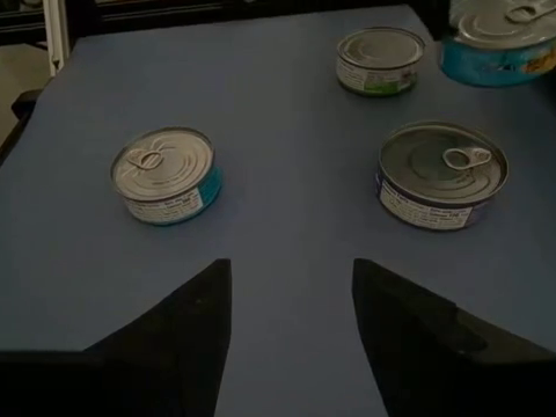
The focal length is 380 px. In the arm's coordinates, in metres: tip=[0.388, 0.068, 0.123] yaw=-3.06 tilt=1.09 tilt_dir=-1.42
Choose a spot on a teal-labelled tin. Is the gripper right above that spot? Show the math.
Teal-labelled tin: pixel (503, 50)
Spot straight below the gripper: (306, 401)
Offset right in the picture ≈ 0.122 m
Offset up in the picture ≈ 0.140 m
Picture right, in the arm's axes = (cos(yaw), sin(yaw)) = (cos(-3.06), sin(-3.06)) = (-0.997, -0.082)
Picture up, in the arm's axes = (-sin(yaw), cos(yaw)) = (0.082, -0.997)
Move = offset right × picture right + offset up × picture up = 0.122 × (-0.997, -0.082) + 0.140 × (0.082, -0.997) = (-0.110, -0.150) m
Goal = tip + move = (0.388, 0.068) + (-0.110, -0.150) = (0.278, -0.082) m
Length of the move = √((-0.110)² + (-0.150)²) = 0.186 m
Lined up (within 0.02 m)? 0.186 ≥ 0.02, so no
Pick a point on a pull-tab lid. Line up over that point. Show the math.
Pull-tab lid: pixel (500, 23)
Spot straight below the gripper: (306, 401)
Offset right in the picture ≈ 0.127 m
Offset up in the picture ≈ 0.159 m
Picture right, in the arm's axes = (cos(yaw), sin(yaw)) = (cos(-3.06), sin(-3.06)) = (-0.997, -0.082)
Picture up, in the arm's axes = (-sin(yaw), cos(yaw)) = (0.082, -0.997)
Move = offset right × picture right + offset up × picture up = 0.127 × (-0.997, -0.082) + 0.159 × (0.082, -0.997) = (-0.114, -0.169) m
Goal = tip + move = (0.388, 0.068) + (-0.114, -0.169) = (0.274, -0.101) m
Length of the move = √((-0.114)² + (-0.169)²) = 0.204 m
Lined up to begin with (within 0.02 m)? 0.204 ≥ 0.02, so no
